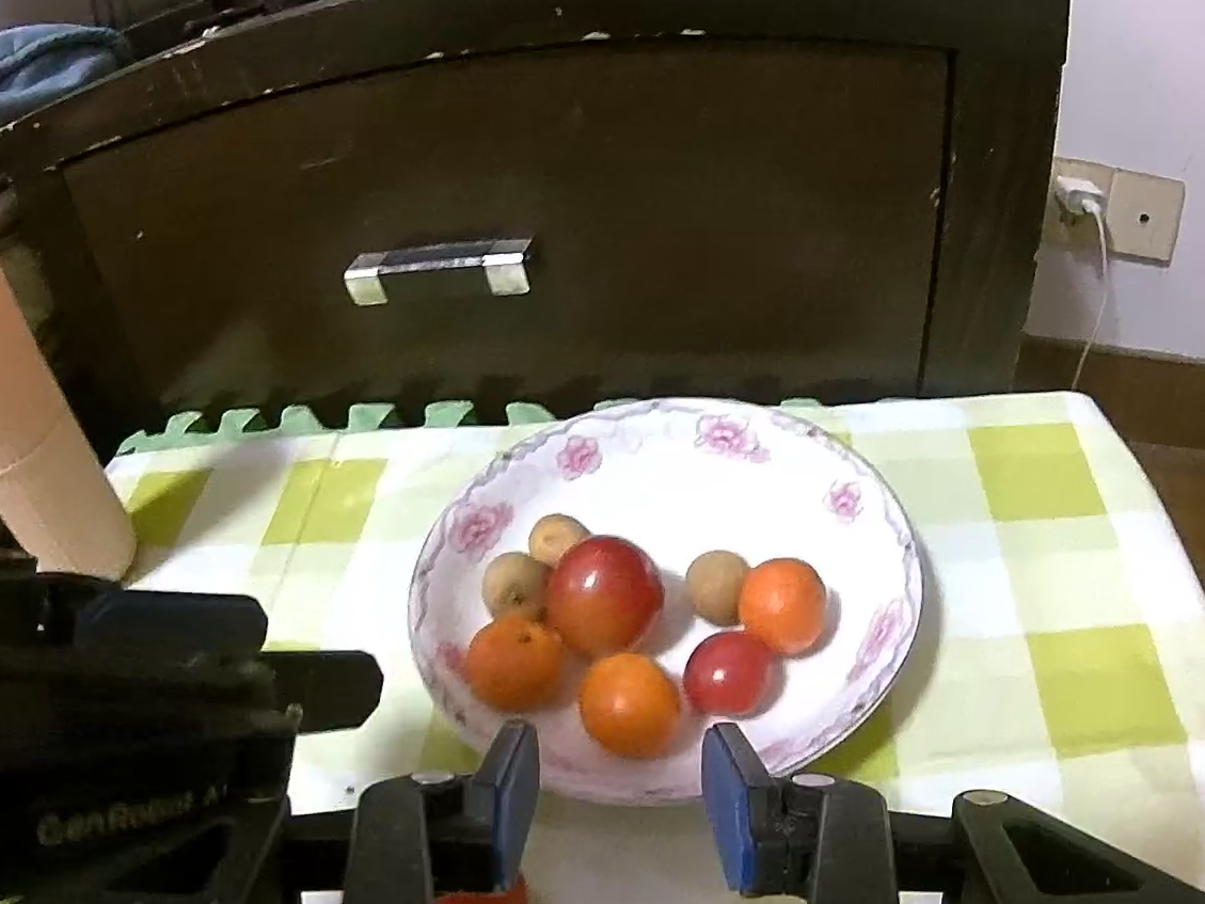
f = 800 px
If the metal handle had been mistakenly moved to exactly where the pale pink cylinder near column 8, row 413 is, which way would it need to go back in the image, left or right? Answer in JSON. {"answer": "right"}
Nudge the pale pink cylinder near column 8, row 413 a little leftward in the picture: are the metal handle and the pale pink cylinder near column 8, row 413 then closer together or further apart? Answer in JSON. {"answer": "further apart"}
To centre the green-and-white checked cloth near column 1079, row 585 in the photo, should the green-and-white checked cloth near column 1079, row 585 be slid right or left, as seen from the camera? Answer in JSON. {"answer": "left"}
